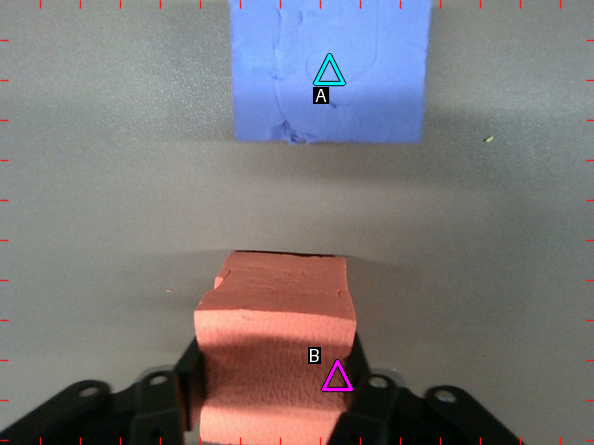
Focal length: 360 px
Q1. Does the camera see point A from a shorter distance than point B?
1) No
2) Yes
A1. 2

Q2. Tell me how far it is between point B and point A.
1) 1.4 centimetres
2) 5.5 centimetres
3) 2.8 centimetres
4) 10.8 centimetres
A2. 4

